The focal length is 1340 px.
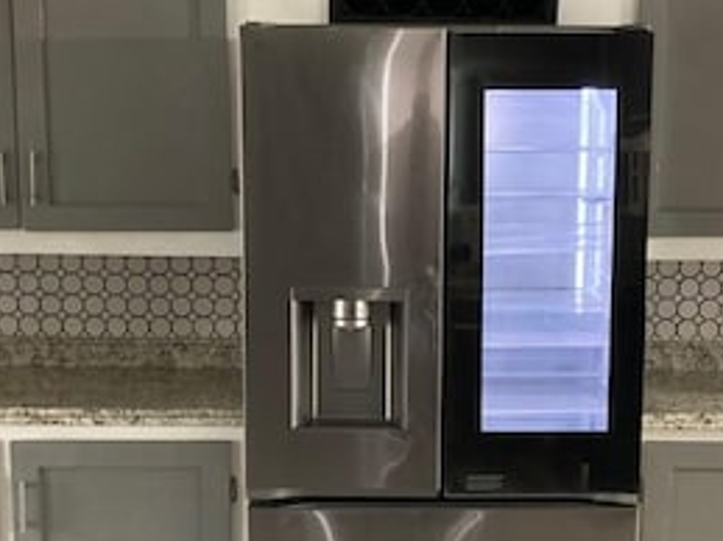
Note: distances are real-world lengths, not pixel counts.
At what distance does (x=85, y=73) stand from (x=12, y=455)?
0.90 m

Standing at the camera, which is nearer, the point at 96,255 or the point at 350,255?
the point at 350,255

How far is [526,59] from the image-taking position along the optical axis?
2.75 metres

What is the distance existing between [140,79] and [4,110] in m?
0.33

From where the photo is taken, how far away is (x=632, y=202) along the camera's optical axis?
2.76 m

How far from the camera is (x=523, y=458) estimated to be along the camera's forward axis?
2.84 m

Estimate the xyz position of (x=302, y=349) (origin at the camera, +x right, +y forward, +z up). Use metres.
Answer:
(-0.12, 2.84, -0.17)

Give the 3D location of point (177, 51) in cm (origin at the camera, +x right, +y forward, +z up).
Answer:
(-43, 318, 51)

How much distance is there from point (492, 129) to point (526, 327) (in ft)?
1.38

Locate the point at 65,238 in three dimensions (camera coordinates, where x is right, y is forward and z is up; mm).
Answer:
(-700, 3234, 73)

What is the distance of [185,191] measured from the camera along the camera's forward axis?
3204 millimetres

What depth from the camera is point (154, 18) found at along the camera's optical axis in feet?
10.4

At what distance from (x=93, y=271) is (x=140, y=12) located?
29.9 inches

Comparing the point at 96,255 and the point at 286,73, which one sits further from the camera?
the point at 96,255

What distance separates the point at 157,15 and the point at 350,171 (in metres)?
0.71

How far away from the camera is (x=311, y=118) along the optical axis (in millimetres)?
2771

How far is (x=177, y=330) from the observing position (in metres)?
3.61

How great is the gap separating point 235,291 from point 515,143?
42.7 inches

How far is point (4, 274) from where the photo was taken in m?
3.60

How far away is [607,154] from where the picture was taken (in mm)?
2774

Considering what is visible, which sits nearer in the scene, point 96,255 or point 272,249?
point 272,249
